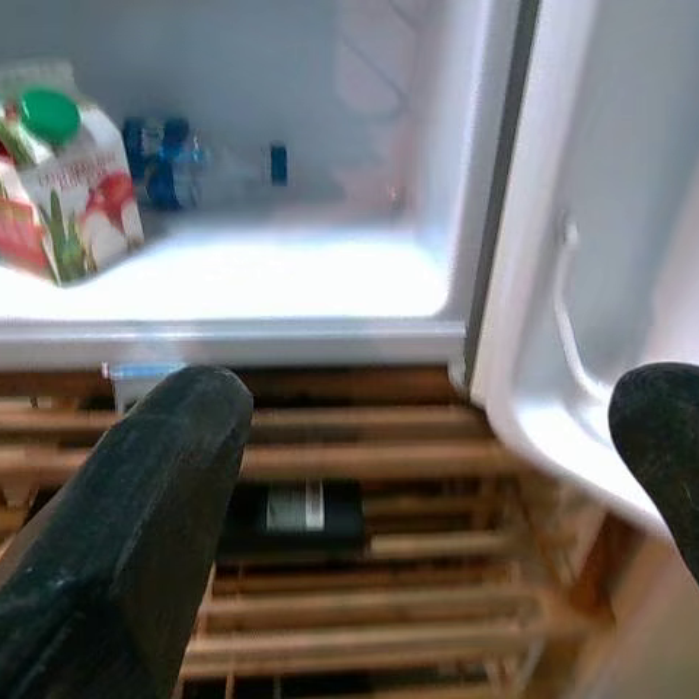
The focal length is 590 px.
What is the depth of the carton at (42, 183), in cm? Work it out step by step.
True size ≈ 12.0 cm
Edge pixels: (13, 66), (67, 282)
Apparent size = sqrt((67 - 13)^2 + (282 - 66)^2) = 223 px
Distance from the camera = focal length * true size / apparent size = 590 * 12.0 / 223 = 31.7 cm
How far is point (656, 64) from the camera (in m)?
0.171
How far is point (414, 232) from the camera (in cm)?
43.0
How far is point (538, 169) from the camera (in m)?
0.171
